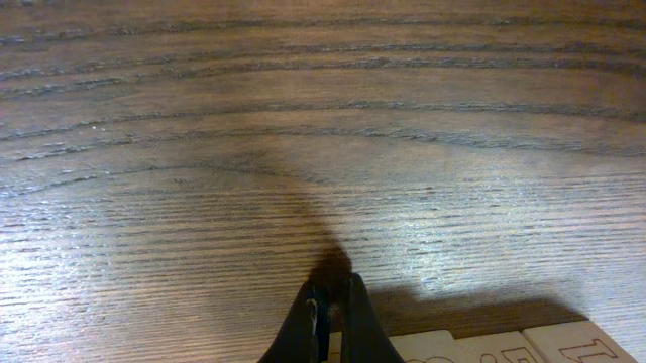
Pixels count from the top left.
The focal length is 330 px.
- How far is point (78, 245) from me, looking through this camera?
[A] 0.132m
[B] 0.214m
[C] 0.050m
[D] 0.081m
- D
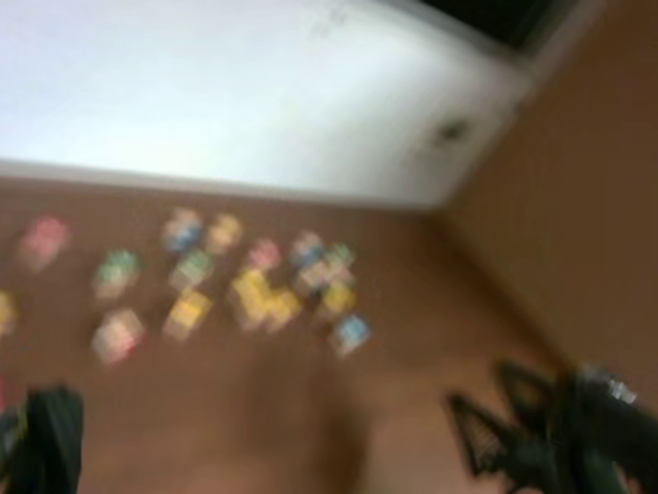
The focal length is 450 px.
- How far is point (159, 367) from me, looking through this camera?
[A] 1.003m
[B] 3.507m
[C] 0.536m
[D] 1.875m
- C
